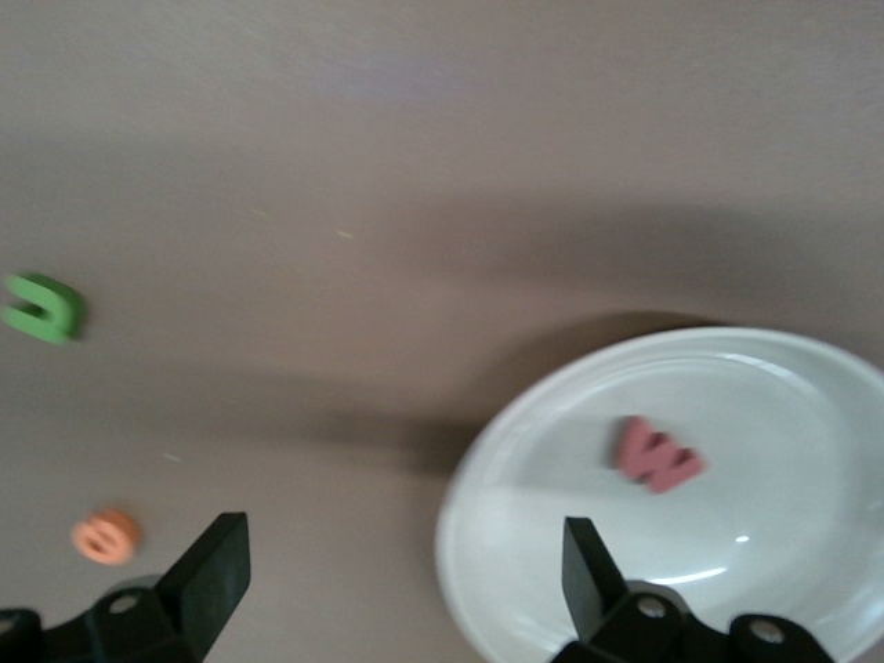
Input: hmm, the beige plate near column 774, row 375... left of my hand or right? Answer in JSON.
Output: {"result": "right"}
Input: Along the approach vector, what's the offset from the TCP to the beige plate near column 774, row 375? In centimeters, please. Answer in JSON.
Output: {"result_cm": 4.3}
